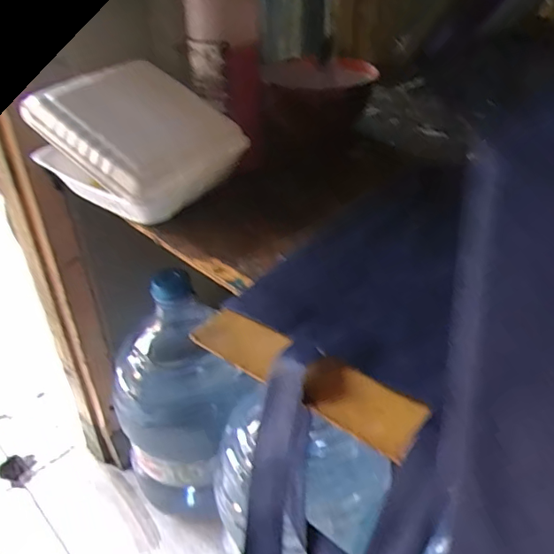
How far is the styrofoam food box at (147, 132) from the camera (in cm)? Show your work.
Edge pixels: (46, 87), (198, 198)
Physical size ~ 20.7 cm
Size in pixels = sqrt((198 - 46)**2 + (198 - 87)**2) = 188 px
Focal length ~ 520 px
Distance from the camera = focal length * physical size / size in pixels = 520 * 20.7 / 188 = 57.3 cm
